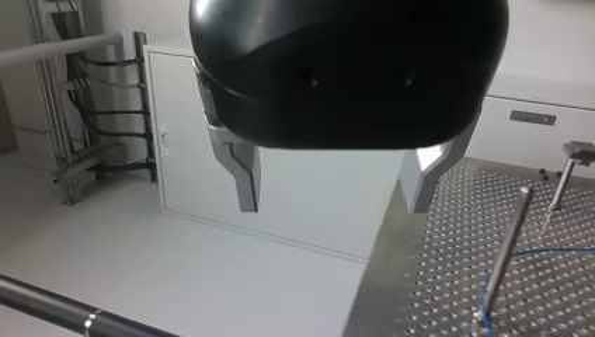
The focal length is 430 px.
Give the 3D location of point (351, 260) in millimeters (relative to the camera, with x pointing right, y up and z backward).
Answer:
(189, -302, -1636)

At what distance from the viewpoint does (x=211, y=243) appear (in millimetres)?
1684

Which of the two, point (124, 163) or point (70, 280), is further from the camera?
point (124, 163)

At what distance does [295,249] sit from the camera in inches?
66.42

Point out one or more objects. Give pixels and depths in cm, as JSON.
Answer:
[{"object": "upright post", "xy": [501, 259], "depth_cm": 41.8}]

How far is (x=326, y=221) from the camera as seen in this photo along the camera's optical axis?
1.600 meters

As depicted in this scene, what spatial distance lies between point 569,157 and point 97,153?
1.884m

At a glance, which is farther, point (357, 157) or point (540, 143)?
point (357, 157)

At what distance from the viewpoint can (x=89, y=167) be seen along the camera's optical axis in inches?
75.57

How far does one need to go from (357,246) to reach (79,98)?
1.339m

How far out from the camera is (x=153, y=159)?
204.0 cm

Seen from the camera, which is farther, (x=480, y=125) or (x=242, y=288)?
(x=242, y=288)

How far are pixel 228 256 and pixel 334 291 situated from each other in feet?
1.405

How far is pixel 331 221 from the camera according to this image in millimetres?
1592

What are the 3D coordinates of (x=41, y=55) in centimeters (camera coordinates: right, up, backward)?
(-91.3, 44.2, -149.5)

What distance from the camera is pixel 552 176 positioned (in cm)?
81.0

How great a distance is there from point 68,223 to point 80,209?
0.112 meters

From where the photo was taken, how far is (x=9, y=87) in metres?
2.194
